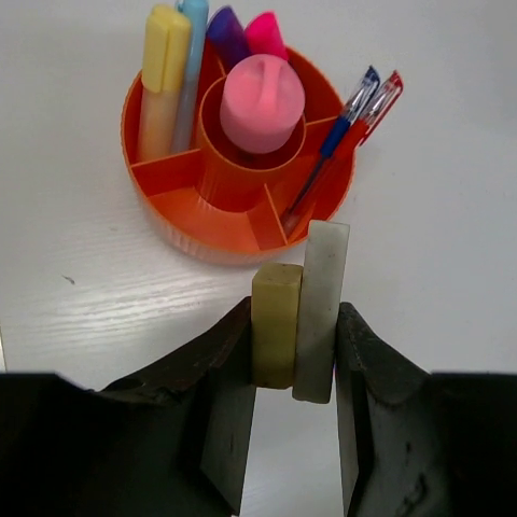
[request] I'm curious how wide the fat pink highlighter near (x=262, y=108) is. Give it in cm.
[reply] 4.1 cm
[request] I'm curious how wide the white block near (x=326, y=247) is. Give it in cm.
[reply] 1.1 cm
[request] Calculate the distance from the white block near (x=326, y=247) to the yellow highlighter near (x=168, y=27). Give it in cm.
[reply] 17.6 cm
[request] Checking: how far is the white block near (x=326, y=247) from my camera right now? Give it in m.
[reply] 0.127 m
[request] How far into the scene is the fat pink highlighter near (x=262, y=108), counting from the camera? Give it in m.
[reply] 0.208 m
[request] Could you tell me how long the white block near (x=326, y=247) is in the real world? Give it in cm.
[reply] 5.5 cm
